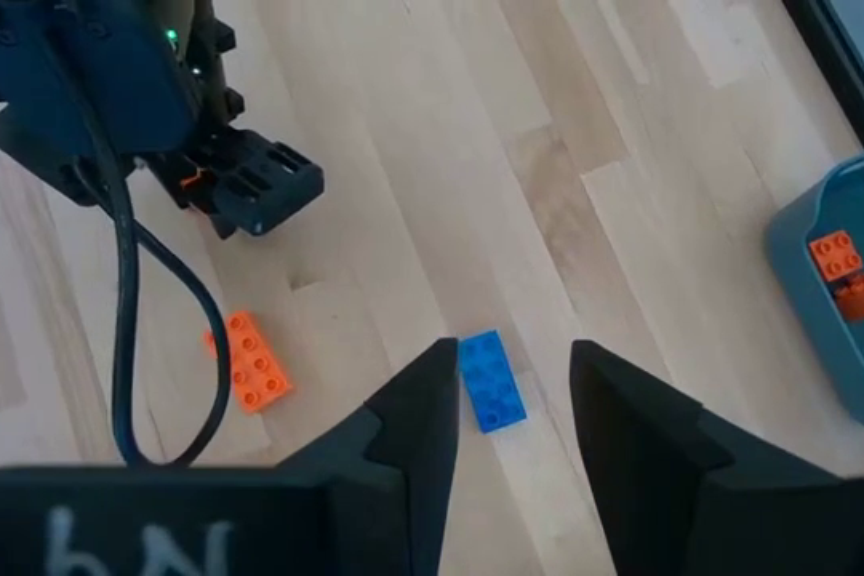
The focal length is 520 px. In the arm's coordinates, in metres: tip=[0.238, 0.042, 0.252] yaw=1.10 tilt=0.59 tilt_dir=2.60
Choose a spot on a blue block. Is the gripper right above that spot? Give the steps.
Blue block: at (485, 368)
Spot straight below the gripper: (458, 400)
Error right in the image: about 0.017 m
Error up in the image: about 0.021 m
Image right, in the arm's axes = (cos(yaw), sin(yaw)) = (cos(1.10), sin(1.10)) = (0.454, 0.891)
Image up, in the arm's axes = (-sin(yaw), cos(yaw)) = (-0.891, 0.454)
Move = error right * image right + error up * image up = 0.017 * (0.454, 0.891) + 0.021 * (-0.891, 0.454) = (-0.011, 0.025) m
New position = tip + move = (0.238, 0.042) + (-0.011, 0.025) = (0.227, 0.067) m
Length of the move = sqrt((-0.011)^2 + 0.025^2) = 0.027 m
Lined up (within 0.02 m)? 0.027 >= 0.02, so no
